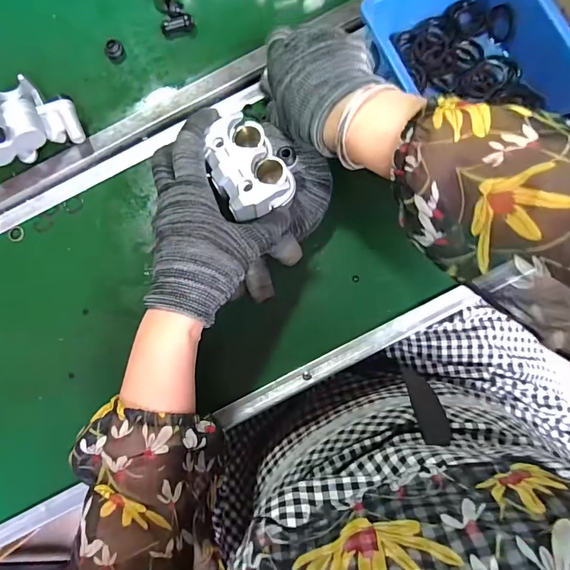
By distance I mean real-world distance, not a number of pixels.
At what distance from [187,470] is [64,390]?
0.522 feet

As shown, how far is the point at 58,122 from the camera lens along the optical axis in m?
0.377

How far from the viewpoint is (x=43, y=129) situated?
1.202ft

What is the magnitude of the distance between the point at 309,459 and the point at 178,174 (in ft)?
0.870

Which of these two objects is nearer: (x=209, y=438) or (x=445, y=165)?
(x=445, y=165)

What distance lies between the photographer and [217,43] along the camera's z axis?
43.1 cm

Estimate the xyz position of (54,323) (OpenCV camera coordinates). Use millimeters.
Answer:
(-222, 38, 380)

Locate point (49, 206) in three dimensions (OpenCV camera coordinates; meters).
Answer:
(-0.235, -0.078, 0.397)

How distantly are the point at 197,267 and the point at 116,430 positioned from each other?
0.119 m

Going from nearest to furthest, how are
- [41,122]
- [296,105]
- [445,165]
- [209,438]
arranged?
1. [445,165]
2. [209,438]
3. [296,105]
4. [41,122]

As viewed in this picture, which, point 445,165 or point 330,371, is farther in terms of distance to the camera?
point 330,371

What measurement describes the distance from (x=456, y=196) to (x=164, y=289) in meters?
0.193

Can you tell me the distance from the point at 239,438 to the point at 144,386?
22.8cm

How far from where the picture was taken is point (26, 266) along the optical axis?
38.6 centimetres

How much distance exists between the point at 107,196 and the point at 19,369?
185 millimetres

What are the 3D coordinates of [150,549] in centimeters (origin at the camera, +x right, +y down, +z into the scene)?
(-8.6, 16.6, 25.2)

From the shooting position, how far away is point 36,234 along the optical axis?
0.394 metres

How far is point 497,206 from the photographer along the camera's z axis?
0.248 m

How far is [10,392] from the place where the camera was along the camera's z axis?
0.363 metres

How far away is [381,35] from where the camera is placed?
0.376 metres

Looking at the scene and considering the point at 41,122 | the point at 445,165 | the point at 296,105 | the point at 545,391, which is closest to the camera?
the point at 445,165

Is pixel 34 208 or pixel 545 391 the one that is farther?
pixel 545 391

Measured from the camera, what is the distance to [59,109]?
0.376 m
